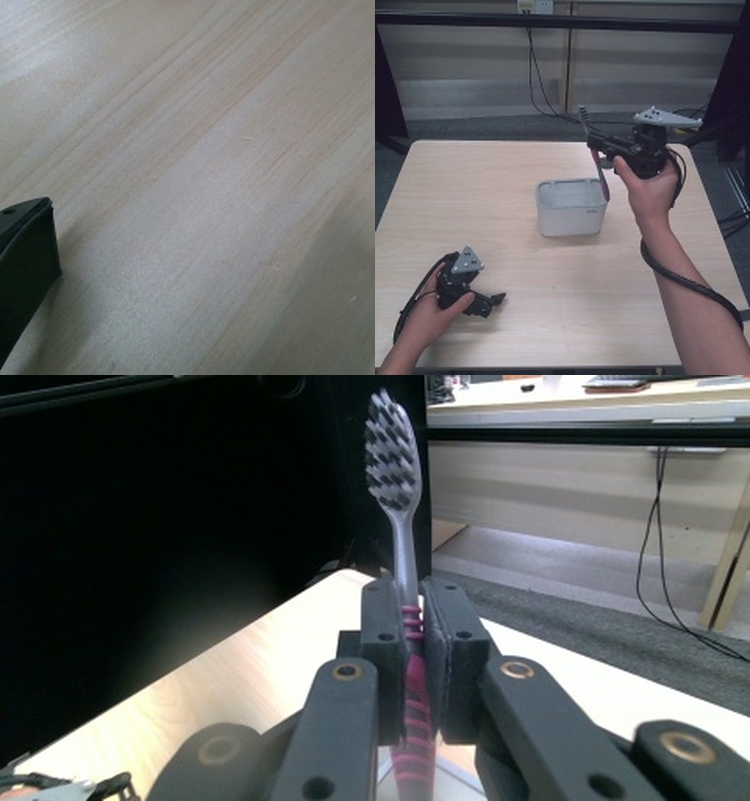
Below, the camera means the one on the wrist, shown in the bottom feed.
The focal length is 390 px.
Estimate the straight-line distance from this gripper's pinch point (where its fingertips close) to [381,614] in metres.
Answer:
0.03

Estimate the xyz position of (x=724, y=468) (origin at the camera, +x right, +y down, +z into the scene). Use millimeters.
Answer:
(958, -325, 1046)

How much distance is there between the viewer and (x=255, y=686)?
1.624ft

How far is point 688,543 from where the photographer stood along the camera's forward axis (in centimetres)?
119.2

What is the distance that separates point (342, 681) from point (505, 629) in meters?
0.46

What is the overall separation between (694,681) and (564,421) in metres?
0.88

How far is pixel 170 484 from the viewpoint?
1.18 metres

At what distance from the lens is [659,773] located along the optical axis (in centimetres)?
5.2

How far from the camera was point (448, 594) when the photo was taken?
0.10 m

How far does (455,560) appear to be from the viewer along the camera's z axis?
2.04 m

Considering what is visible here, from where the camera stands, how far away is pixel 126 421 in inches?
42.01

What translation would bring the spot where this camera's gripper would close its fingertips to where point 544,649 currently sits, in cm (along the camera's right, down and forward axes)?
(19.2, 6.7, 34.2)

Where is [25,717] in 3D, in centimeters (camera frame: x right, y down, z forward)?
(-95.7, 35.4, 105.0)

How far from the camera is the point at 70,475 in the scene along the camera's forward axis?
100.1 cm

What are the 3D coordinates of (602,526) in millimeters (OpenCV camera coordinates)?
(803, -213, 1347)

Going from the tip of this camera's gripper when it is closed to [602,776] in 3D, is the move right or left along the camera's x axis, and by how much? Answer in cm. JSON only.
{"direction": "right", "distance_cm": 2.0}

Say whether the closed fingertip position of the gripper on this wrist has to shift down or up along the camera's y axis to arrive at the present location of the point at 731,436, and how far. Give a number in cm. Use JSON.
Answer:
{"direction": "up", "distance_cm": 29.4}

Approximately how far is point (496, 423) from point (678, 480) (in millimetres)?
575

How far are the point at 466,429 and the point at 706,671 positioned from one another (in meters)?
1.05

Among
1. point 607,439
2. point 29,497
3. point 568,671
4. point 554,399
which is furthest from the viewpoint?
point 554,399

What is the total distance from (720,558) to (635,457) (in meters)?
0.40

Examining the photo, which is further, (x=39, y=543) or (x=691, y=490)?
(x=691, y=490)

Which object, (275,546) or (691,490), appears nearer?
(691,490)

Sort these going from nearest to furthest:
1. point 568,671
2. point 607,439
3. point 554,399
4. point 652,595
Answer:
point 568,671 < point 607,439 < point 554,399 < point 652,595

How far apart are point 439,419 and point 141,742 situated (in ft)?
4.26

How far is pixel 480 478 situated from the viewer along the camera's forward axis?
160.0 cm

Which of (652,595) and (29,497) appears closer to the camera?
(29,497)
